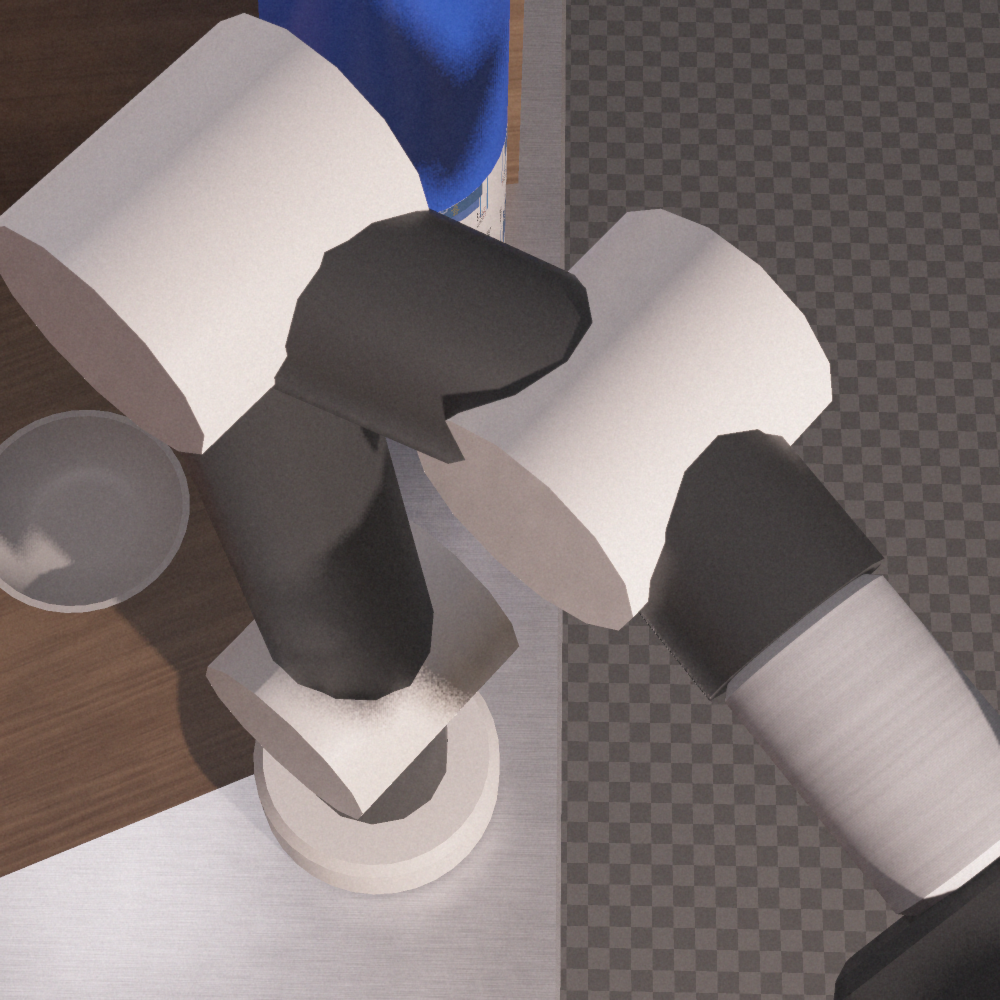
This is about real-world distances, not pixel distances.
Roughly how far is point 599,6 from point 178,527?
1.143 m

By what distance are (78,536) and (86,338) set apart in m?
0.412

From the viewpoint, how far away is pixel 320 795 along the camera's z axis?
77.9 cm

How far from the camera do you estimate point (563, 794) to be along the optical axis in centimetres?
166.6

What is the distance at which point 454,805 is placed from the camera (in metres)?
0.861

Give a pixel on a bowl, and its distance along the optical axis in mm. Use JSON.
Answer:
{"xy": [87, 511], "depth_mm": 942}

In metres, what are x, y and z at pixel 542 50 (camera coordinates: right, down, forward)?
(0.020, -0.212, 1.043)

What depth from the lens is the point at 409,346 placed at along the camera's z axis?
53.1cm

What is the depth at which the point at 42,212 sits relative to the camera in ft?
1.682

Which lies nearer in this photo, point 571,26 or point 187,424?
point 187,424

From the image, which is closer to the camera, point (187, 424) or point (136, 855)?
point (187, 424)

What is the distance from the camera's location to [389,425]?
54.7 centimetres

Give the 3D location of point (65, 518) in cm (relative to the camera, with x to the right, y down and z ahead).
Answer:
(-18.5, 0.8, 94.1)

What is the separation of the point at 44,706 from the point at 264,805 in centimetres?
11.2

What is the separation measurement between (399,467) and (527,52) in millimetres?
222

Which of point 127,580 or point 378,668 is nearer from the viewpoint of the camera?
point 378,668

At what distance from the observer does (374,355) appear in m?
0.532

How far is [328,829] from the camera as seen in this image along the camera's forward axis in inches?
33.73
